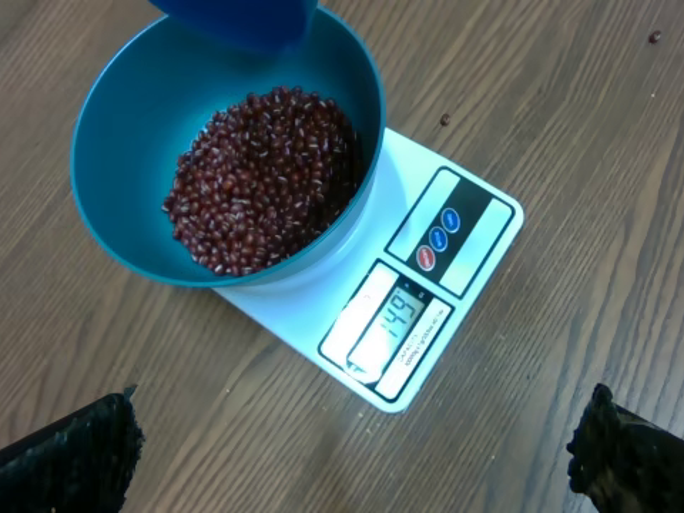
What's the tool-frame vertical offset between the gripper's line and the blue bowl near (x=123, y=158)? Reply in plain English.
Moving 0.6 cm up aligns it.
What is the current distance between the fingertips and the white scale near (x=470, y=271)? Reply in plain English.
I'd put it at 19.6 cm.
If we only count the gripper's forward direction, how far is the blue bowl near (x=123, y=158) from the fingertips? Reply in plain English.
Looks like 19.6 cm.
Is the blue bowl near (x=123, y=158) sitting left or right of the fingertips? Reply in plain English.
Pretty sure it's left.
